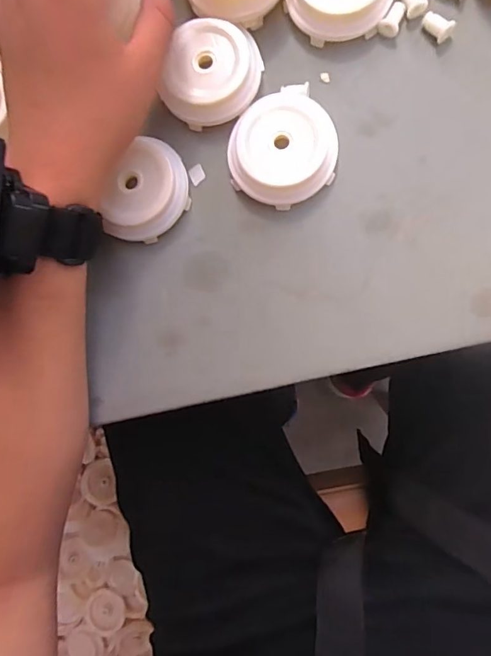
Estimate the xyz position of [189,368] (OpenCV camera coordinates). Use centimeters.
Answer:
(-3.2, 2.3, 26.7)

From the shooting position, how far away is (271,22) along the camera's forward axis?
0.268 m

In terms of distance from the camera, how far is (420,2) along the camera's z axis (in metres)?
0.254

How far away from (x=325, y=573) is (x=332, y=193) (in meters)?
0.259

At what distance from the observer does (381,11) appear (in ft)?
0.835

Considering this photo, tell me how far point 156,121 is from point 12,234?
5.10 inches

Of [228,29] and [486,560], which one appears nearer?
[228,29]

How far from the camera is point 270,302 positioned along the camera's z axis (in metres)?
0.260

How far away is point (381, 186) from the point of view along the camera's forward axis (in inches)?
10.16

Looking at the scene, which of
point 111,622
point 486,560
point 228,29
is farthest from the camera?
point 111,622

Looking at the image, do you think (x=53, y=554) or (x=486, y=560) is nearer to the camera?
(x=53, y=554)

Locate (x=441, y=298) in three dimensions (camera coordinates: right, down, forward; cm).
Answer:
(10.3, -1.6, 25.5)

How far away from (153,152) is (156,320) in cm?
9.2

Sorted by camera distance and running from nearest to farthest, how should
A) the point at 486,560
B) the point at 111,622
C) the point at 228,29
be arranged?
the point at 228,29, the point at 486,560, the point at 111,622

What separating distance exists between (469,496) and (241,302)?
213mm

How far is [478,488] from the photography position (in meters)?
0.331

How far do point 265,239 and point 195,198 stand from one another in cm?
4.8

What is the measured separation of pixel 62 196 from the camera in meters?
0.206

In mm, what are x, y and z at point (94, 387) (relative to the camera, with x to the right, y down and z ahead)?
(-87, 34, 269)

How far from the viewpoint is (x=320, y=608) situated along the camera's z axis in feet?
1.059

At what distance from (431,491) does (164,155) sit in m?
0.296

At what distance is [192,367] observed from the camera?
0.874ft
